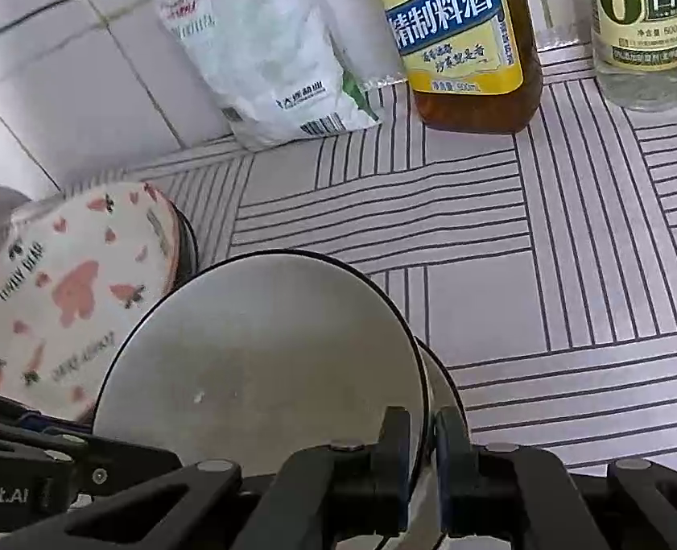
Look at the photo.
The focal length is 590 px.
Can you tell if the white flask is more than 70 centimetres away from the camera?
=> can't see any white flask
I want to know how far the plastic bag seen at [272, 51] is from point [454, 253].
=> around 17.1 centimetres
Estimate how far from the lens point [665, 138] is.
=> around 30.5 centimetres
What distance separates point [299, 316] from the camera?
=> around 18.2 centimetres
